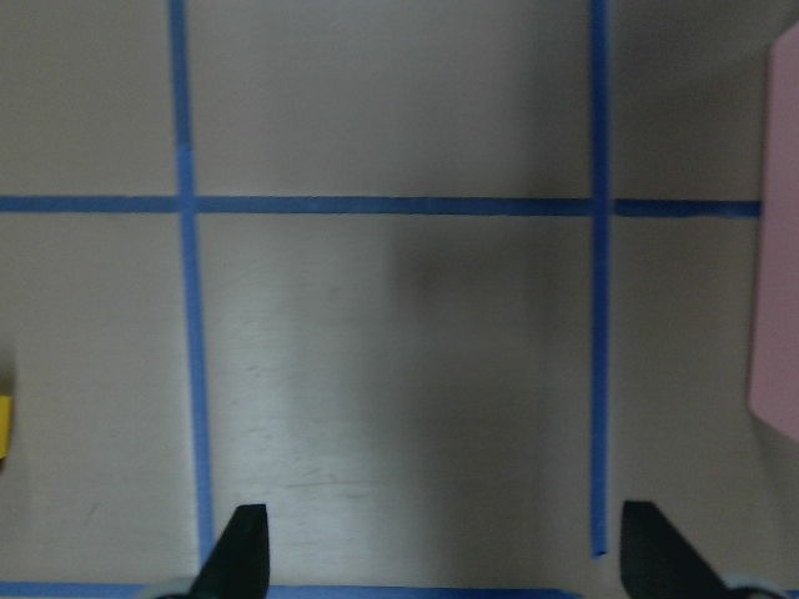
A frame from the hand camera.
How much more must the gripper move forward for its fingers to be level with the yellow block?
=> 18.2 centimetres
Could you work out how far sideways the hand needs to shift to line up with the yellow block?
=> left 25.1 centimetres
